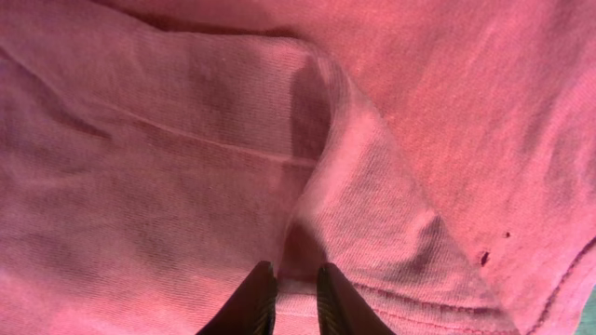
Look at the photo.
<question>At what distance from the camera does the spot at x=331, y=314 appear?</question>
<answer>Around 72 mm</answer>
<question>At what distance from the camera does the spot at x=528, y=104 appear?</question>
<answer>Around 90 mm</answer>
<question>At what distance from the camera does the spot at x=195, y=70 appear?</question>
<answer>Around 86 mm</answer>
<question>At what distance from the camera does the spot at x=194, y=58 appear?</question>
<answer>Around 85 mm</answer>
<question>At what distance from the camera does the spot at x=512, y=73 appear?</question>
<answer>Around 88 mm</answer>
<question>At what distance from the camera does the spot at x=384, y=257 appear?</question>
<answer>Around 101 mm</answer>
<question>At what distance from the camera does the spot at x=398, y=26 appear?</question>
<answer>Around 85 mm</answer>
